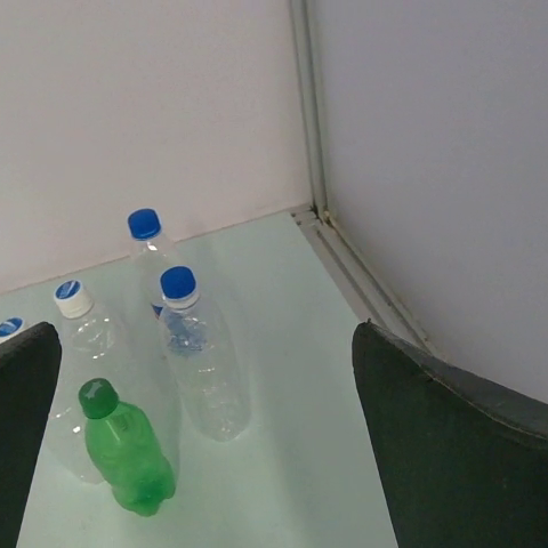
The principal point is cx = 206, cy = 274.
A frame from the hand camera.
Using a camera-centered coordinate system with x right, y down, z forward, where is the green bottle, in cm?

(-6.9, 15.6, 42.1)

